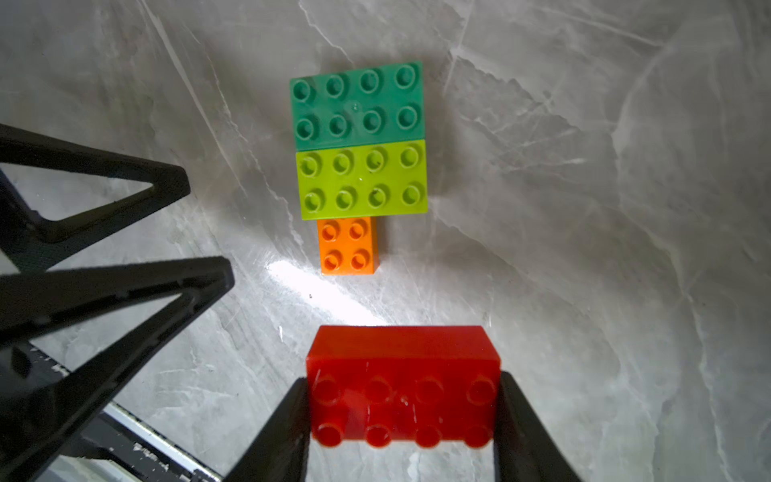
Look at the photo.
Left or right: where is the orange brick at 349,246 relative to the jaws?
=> Left.
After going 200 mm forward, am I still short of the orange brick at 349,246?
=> No.
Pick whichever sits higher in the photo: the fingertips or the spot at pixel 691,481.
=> The fingertips.
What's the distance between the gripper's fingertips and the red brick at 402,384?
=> 0.5 in.
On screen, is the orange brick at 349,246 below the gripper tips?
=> No.
